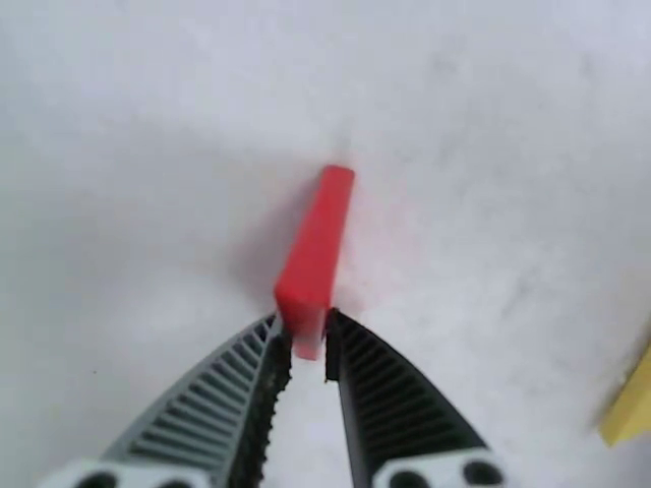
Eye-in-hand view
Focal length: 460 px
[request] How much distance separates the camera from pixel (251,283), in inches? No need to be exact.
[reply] 6 in
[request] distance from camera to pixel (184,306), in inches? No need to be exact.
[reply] 6 in
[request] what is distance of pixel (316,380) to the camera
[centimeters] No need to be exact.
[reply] 17 cm
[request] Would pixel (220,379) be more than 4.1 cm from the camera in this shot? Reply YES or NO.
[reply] YES
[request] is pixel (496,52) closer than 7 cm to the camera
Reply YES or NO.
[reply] NO
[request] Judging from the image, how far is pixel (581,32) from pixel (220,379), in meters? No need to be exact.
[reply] 0.12 m
